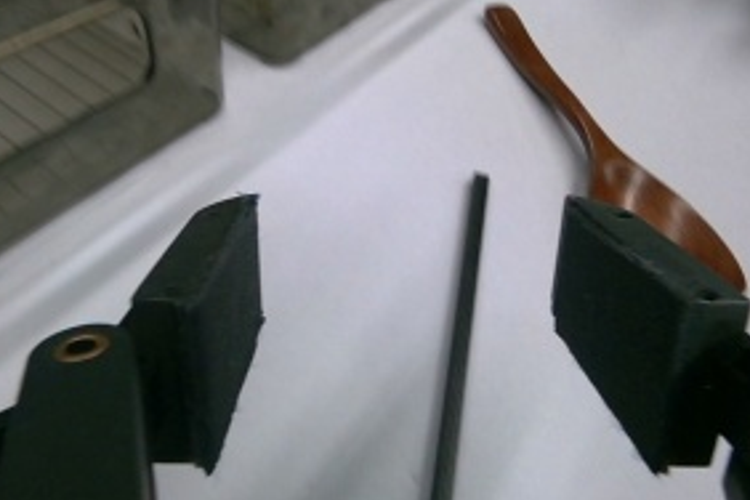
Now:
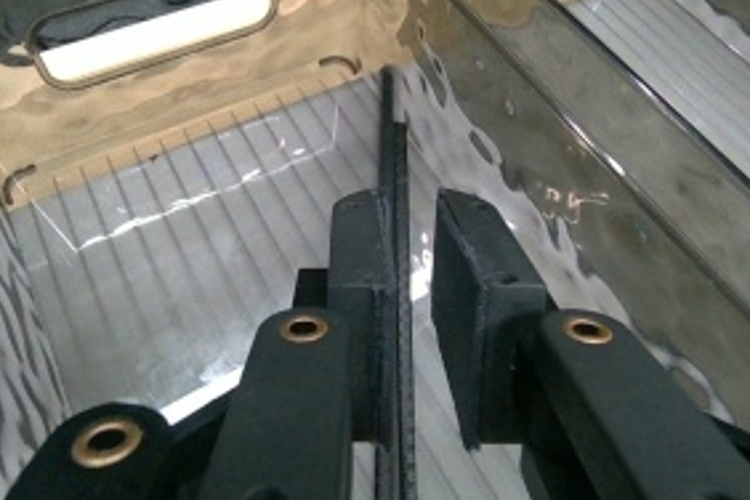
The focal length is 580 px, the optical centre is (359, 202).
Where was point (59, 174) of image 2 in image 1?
out of view
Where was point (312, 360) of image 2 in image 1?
on the gripper
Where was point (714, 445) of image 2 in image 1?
on the gripper
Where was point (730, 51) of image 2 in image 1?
out of view
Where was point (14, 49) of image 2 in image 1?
out of view
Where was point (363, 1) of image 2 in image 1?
out of view
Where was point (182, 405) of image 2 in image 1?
out of view
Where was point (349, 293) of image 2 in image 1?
on the gripper
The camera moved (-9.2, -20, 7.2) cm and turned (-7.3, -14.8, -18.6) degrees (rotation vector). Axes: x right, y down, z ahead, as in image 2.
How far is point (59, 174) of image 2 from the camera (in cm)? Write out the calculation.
Same point in image 1: out of view, so can't triangulate
Estimated depth ≈ 21.6 cm
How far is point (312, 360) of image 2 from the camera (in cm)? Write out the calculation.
Same point in image 1: it moves with the camera, so can't triangulate
Estimated depth ≈ 6.8 cm
